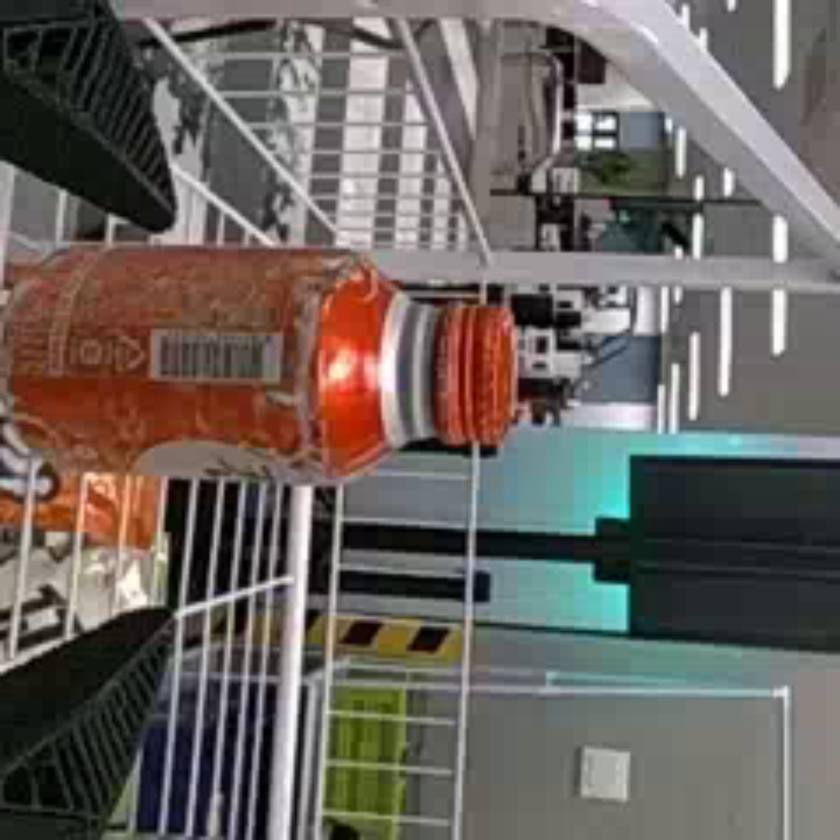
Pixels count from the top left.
### What's the real length of the orange bottle located at x=204, y=362, longest dimension?
(1) 6 cm
(2) 60 cm
(3) 28 cm
(4) 13 cm
4

### 4 cm of clearance, enough for the orange bottle located at x=204, y=362?
(1) Yes
(2) No
2

### Give me the range from the camera to the orange bottle located at x=204, y=362.
(1) 40 cm
(2) 87 cm
(3) 18 cm
3

